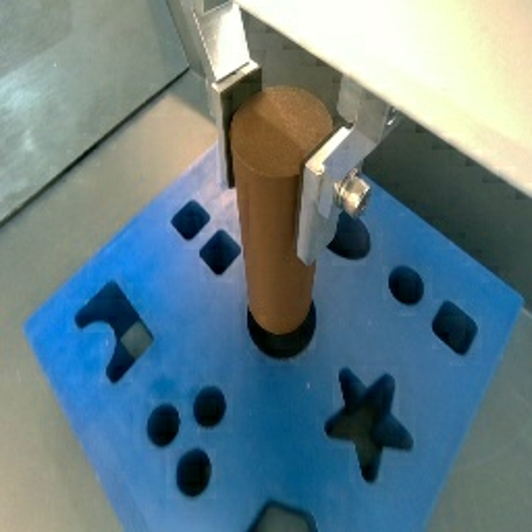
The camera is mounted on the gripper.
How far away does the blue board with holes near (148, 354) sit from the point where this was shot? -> 19.6 centimetres
